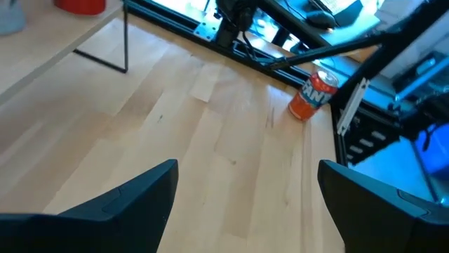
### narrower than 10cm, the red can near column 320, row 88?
yes

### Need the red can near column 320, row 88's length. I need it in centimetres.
12.3cm

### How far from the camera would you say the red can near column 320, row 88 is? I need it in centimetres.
48.7cm

